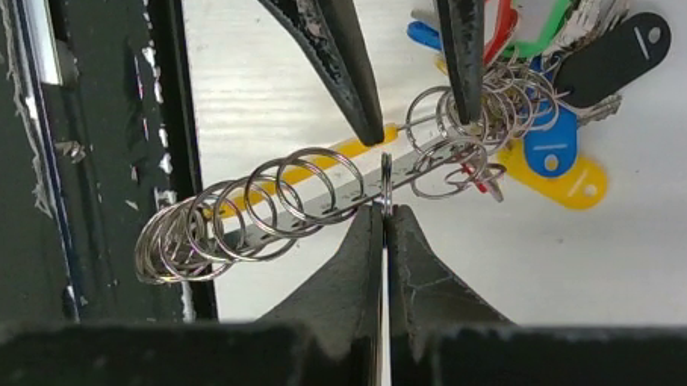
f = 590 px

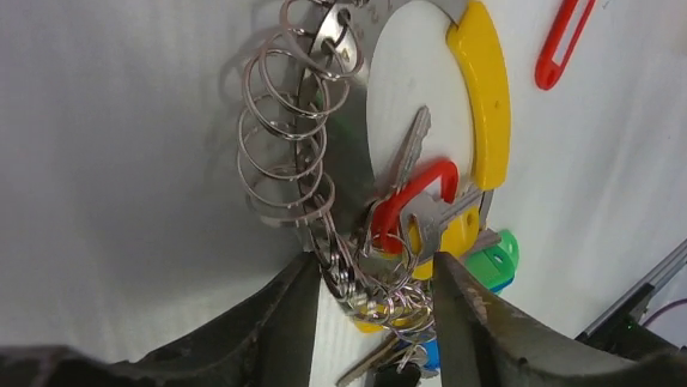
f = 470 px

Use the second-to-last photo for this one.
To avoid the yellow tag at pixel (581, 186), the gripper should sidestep left.
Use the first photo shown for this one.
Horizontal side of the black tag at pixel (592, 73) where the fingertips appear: left
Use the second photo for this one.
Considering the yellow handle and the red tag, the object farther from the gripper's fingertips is the red tag.
